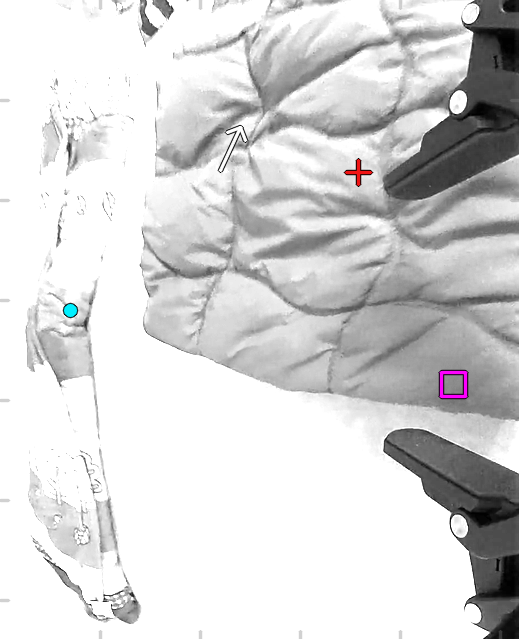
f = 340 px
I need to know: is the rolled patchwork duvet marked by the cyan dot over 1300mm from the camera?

No.

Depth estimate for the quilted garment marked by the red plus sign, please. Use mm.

Approximately 144mm.

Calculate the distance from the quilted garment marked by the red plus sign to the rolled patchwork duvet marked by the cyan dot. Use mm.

Approximately 640mm.

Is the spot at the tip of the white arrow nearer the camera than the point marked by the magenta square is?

No.

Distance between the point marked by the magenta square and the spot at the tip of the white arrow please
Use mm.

Approximately 192mm.

